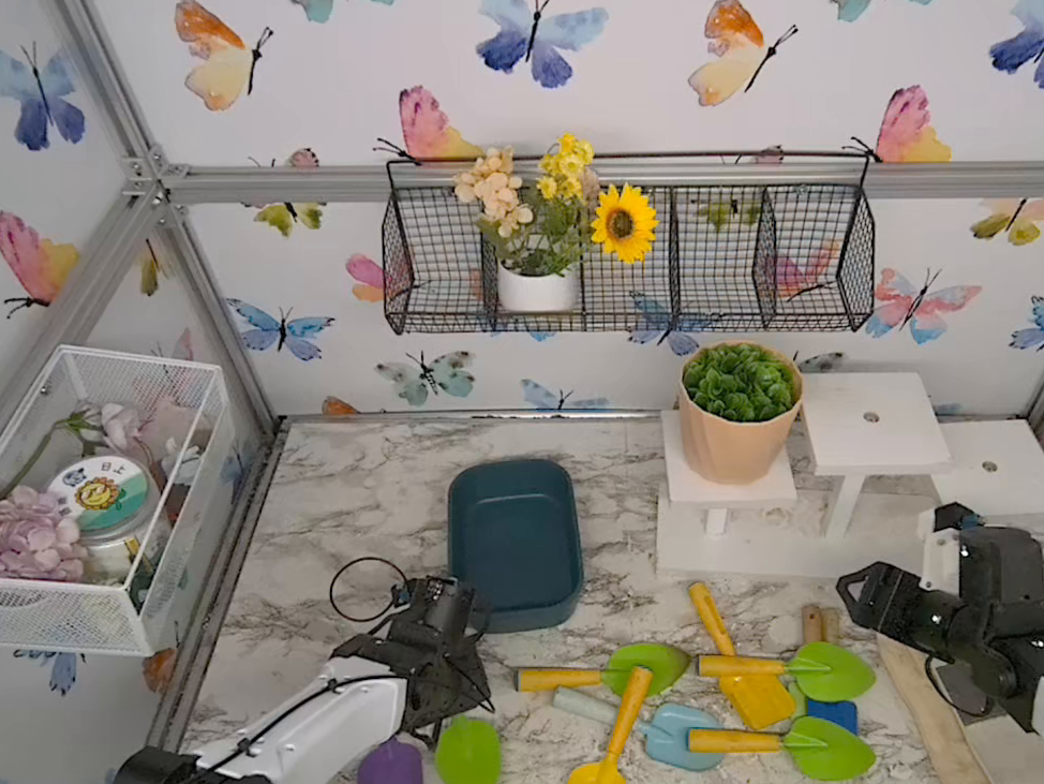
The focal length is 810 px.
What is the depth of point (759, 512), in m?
1.103
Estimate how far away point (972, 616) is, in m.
0.714
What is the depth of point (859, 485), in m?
0.993
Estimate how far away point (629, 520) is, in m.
1.122
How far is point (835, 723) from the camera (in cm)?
91.7
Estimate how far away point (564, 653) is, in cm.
98.8
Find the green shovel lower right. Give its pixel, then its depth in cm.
(823, 746), 88.9 cm
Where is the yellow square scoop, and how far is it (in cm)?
(762, 700), 93.9 cm
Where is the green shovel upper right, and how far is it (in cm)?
(831, 672), 94.2 cm
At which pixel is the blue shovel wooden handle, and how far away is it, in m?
(821, 626), 0.981 m
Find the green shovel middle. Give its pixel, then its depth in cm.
(668, 666), 96.2 cm
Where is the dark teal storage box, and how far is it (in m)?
(522, 514), 1.106 m
